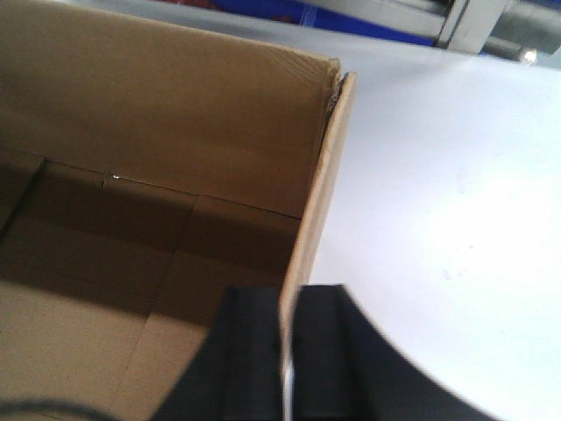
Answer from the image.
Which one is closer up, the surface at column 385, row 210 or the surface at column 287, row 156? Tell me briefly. Pretty sure it's the surface at column 287, row 156.
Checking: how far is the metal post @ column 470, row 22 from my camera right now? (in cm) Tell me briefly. Estimated at 60.3 centimetres.
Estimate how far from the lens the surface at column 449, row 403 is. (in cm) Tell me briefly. The surface at column 449, row 403 sits about 6.4 centimetres away.
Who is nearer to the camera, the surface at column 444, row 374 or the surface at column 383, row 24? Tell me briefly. Closer: the surface at column 444, row 374
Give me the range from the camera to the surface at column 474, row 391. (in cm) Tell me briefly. Depth: 42.9 centimetres.
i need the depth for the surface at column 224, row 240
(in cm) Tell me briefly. It's 45.7 centimetres away.
